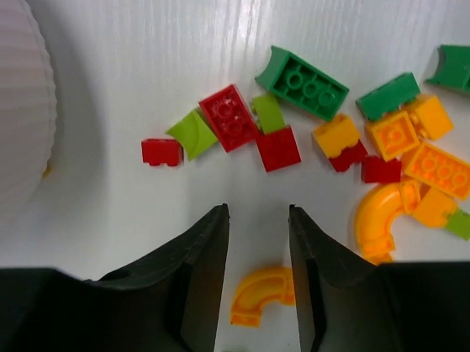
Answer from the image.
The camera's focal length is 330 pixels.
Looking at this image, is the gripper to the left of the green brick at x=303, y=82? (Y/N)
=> Y.
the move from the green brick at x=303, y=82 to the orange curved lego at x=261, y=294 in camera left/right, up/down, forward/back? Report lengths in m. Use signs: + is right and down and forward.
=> [-0.018, +0.097, +0.032]
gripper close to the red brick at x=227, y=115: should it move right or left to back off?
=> right
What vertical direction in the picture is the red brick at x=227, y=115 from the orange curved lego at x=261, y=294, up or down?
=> up
